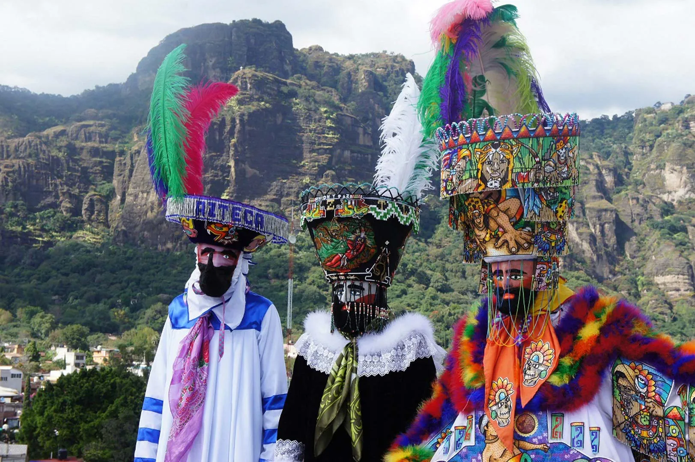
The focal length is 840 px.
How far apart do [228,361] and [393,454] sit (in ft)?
5.81

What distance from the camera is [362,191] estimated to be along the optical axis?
16.9ft

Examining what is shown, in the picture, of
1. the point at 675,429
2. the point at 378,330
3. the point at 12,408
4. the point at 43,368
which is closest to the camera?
the point at 675,429

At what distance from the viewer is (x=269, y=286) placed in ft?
199

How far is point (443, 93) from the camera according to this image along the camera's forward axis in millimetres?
4391

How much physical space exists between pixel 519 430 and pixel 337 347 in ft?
4.98

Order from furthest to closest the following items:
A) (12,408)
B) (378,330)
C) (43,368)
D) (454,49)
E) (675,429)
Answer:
(43,368) → (12,408) → (378,330) → (454,49) → (675,429)

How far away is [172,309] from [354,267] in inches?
65.4

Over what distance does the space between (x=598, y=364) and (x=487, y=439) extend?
0.68 meters

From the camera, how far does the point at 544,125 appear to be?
3908 mm

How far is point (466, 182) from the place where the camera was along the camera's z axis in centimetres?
404

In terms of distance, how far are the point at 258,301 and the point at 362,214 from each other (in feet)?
4.24

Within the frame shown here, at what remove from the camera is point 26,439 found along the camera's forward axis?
3156 centimetres

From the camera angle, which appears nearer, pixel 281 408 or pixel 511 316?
pixel 511 316

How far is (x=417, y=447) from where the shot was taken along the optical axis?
14.4ft

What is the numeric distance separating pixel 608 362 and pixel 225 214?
2.82 m

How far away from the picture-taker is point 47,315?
76375 mm

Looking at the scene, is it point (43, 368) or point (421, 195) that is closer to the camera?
point (421, 195)

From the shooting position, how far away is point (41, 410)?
105 ft

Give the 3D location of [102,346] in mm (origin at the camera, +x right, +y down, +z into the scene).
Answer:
(-20278, 9554, 69625)

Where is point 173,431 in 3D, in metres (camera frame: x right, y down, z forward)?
(-1.17, 1.35, 5.63)

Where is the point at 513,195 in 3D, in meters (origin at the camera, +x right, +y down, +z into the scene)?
(0.80, -0.17, 4.07)

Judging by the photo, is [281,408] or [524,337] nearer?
[524,337]
